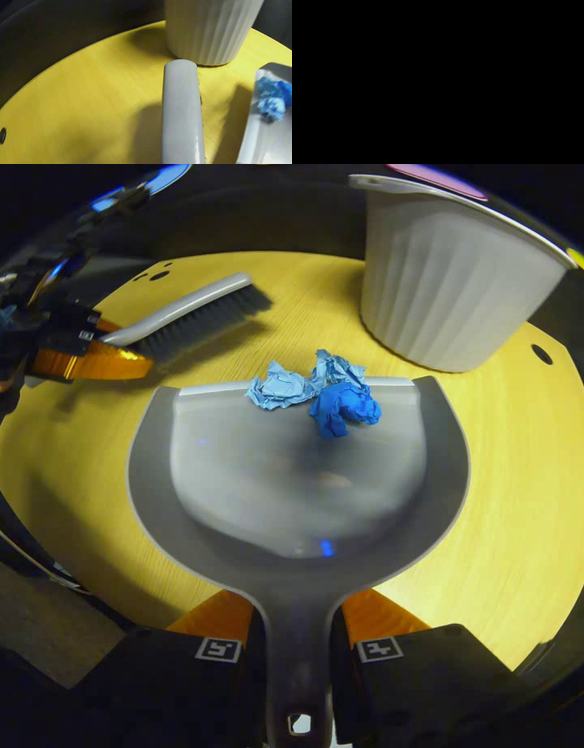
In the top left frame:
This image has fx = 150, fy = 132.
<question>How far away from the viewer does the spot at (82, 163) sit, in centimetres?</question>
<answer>about 17.9cm</answer>
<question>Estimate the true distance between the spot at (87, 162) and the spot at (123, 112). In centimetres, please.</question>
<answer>about 10.5cm</answer>
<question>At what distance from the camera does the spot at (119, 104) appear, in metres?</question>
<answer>about 0.240m</answer>
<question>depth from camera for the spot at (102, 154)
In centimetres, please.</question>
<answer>about 18.4cm</answer>
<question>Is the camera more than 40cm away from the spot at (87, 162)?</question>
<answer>no</answer>
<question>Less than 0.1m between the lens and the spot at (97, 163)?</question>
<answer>no</answer>
